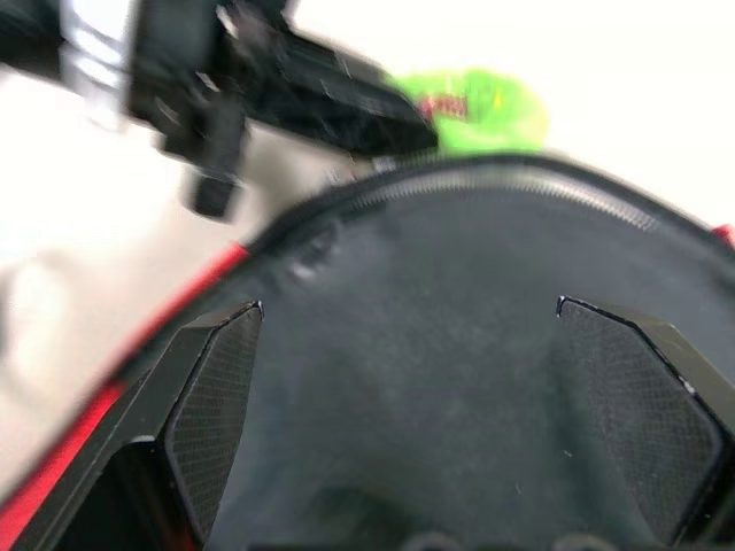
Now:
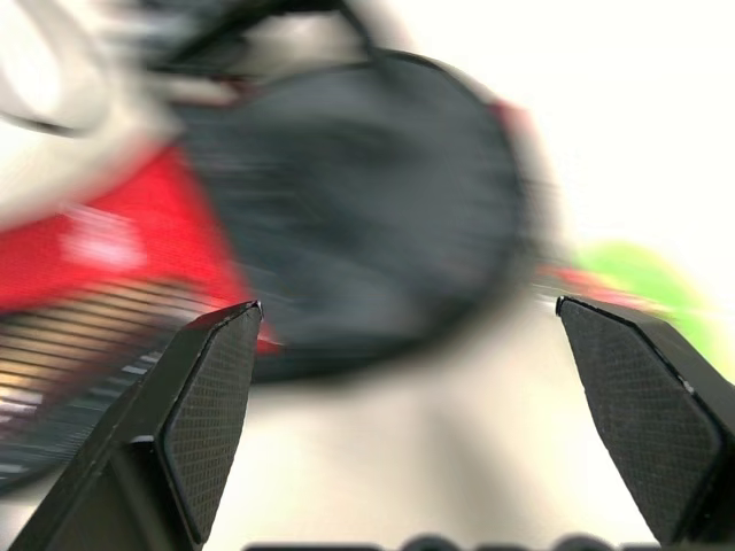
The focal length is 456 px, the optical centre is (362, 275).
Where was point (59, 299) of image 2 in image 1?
out of view
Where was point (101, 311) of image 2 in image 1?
out of view
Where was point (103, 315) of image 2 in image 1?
out of view
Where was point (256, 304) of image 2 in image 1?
on the gripper
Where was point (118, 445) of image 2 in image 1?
on the gripper
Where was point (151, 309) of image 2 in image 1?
out of view
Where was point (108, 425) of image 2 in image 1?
on the gripper
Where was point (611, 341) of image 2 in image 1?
on the gripper
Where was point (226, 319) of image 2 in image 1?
on the gripper
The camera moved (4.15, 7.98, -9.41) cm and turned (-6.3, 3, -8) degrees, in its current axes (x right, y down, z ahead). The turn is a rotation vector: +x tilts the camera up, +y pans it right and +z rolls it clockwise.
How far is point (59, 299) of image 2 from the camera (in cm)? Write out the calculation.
Same point in image 1: out of view, so can't triangulate
Estimated depth ≈ 17.7 cm
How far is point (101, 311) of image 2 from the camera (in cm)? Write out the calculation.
Same point in image 1: out of view, so can't triangulate
Estimated depth ≈ 17.7 cm
